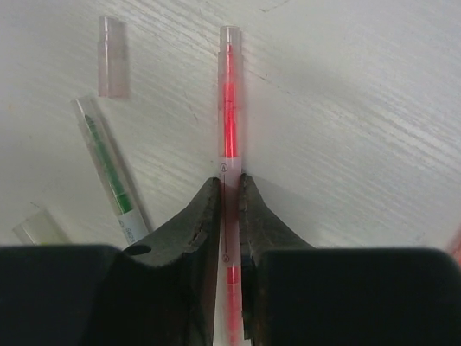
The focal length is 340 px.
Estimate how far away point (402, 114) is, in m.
0.141
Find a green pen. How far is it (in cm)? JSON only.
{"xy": [109, 164], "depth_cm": 14.9}
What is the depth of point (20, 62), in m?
0.148
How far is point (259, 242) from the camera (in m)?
0.079
